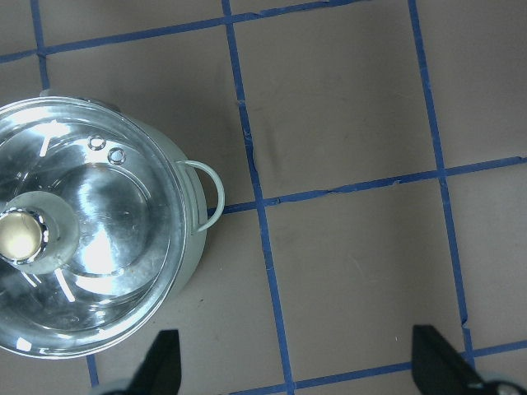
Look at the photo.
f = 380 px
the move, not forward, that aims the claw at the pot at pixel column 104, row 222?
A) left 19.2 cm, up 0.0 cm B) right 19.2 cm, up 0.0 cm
A)
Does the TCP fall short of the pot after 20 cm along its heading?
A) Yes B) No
A)
